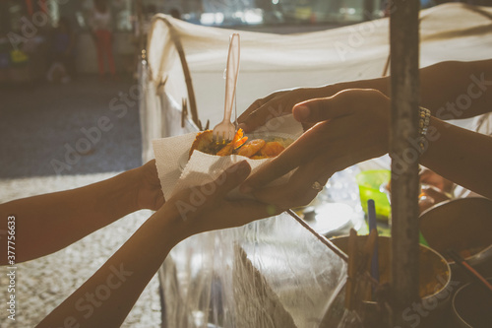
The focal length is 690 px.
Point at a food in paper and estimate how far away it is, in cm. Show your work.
Pixel: (239, 146)
Edge pixels: (192, 144), (290, 143)
Apparent size = √((290 - 192)² + (144 - 143)²) = 98 px
Real size ≈ 11.0 cm
Distance from the camera = focal length · real size / apparent size = 690 · 11.0 / 98 = 77.4 cm
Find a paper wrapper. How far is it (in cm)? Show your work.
Pixel: (210, 164)
Edge pixels: (158, 171), (302, 130)
Apparent size = √((302 - 158)² + (171 - 130)²) = 150 px
Real size ≈ 16.9 cm
Distance from the camera = focal length · real size / apparent size = 690 · 16.9 / 150 = 77.7 cm
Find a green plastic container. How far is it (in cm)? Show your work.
Pixel: (375, 191)
Edge pixels: (369, 170), (382, 220)
Apparent size = √((382 - 369)² + (220 - 170)²) = 52 px
Real size ≈ 8.0 cm
Distance from the camera = focal length · real size / apparent size = 690 · 8.0 / 52 = 106.2 cm
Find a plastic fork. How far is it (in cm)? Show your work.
Pixel: (229, 92)
Edge pixels: (222, 140), (236, 33)
Apparent size = √((236 - 222)² + (140 - 33)²) = 108 px
Real size ≈ 11.9 cm
Distance from the camera = focal length · real size / apparent size = 690 · 11.9 / 108 = 76.0 cm
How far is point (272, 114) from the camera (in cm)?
84.8
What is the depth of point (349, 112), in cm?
68.3
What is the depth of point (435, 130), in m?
0.697
